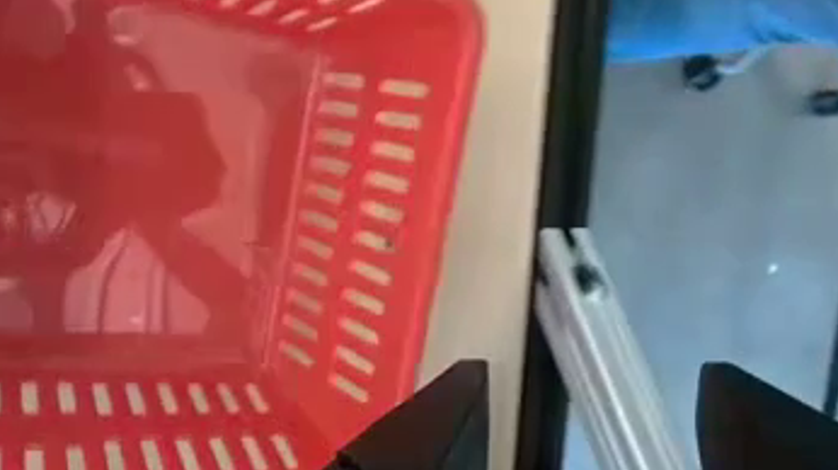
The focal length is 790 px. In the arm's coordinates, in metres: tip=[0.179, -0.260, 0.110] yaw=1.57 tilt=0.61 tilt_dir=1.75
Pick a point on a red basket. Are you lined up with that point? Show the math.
Red basket: pixel (112, 110)
Spot straight below the gripper: (333, 256)
Offset right in the picture: about -0.041 m
Offset up in the picture: about 0.036 m
Picture right, in the arm's axes = (cos(yaw), sin(yaw)) = (cos(1.57), sin(1.57)) = (0.001, 1.000)
Picture up, in the arm's axes = (-sin(yaw), cos(yaw)) = (-1.000, 0.001)
Move = offset right * picture right + offset up * picture up = -0.041 * (0.001, 1.000) + 0.036 * (-1.000, 0.001) = (-0.036, -0.041) m
New position = tip + move = (0.179, -0.260) + (-0.036, -0.041) = (0.143, -0.301) m
Length of the move = sqrt((-0.036)^2 + (-0.041)^2) = 0.055 m
Lined up (within 0.02 m)? 0.055 >= 0.02, so no
